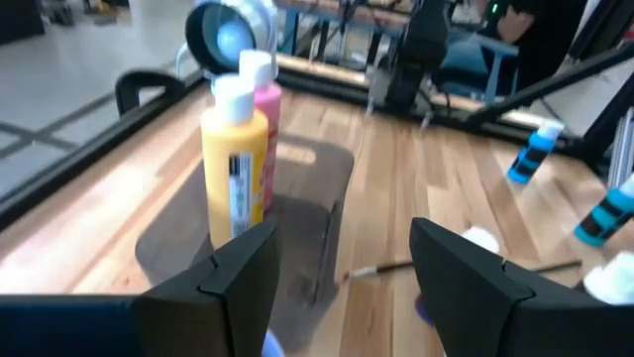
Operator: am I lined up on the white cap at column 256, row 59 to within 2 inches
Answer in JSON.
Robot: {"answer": false}
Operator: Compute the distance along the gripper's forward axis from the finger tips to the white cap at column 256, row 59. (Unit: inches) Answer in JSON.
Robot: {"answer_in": 8}
